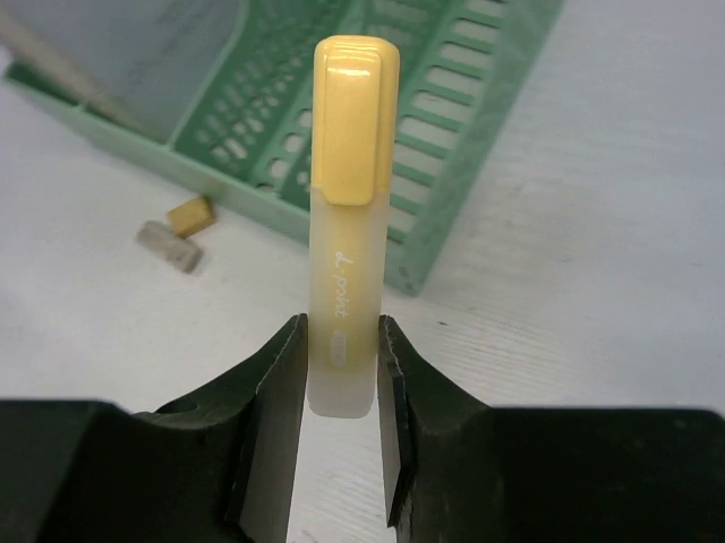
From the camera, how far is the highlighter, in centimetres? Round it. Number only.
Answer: 13
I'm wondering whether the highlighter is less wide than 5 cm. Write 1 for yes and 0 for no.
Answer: 1
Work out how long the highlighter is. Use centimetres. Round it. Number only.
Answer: 12
